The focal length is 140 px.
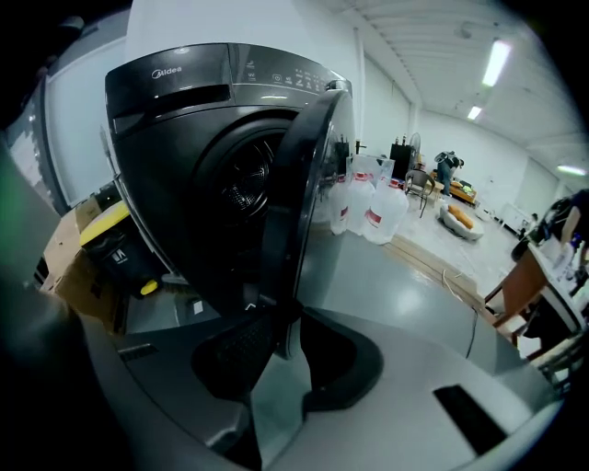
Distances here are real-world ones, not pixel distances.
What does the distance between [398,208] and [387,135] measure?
279.2 cm

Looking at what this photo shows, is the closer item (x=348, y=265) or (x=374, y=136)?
(x=348, y=265)

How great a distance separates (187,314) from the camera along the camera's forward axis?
1.752 feet

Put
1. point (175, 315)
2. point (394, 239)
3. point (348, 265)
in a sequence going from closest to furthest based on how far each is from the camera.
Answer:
point (175, 315)
point (348, 265)
point (394, 239)

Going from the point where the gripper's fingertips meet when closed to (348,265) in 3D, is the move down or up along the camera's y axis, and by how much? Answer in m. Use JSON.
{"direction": "down", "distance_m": 0.111}

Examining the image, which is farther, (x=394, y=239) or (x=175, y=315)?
(x=394, y=239)

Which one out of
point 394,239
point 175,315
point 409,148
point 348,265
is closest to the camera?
point 175,315

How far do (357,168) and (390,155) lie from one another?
1482mm

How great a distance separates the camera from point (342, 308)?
1.978ft

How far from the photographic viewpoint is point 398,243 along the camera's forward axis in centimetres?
104.6

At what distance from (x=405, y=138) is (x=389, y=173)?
1.46 m

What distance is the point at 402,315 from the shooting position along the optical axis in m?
0.55

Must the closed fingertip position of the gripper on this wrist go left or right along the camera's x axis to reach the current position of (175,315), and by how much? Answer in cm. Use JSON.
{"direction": "left", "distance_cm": 57.7}

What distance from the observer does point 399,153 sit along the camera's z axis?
1.90 meters

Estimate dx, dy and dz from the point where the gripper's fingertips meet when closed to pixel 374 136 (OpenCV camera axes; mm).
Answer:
(1458, -1879, 1866)

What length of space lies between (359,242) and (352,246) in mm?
99

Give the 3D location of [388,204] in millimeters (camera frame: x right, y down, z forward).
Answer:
(670, -234, 854)

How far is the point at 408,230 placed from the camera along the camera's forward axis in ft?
4.82

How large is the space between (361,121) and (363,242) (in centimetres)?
161.2

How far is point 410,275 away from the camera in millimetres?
752

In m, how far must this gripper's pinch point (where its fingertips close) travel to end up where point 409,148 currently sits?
3.03

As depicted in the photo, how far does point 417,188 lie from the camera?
72.86 inches

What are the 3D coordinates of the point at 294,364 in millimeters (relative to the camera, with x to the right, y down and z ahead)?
(3, 473, 413)

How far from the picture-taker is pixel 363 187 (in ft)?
2.97

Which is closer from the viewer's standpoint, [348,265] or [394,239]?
[348,265]

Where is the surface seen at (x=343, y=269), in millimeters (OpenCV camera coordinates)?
(290, 185, 767)

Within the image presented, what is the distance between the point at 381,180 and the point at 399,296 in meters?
0.79
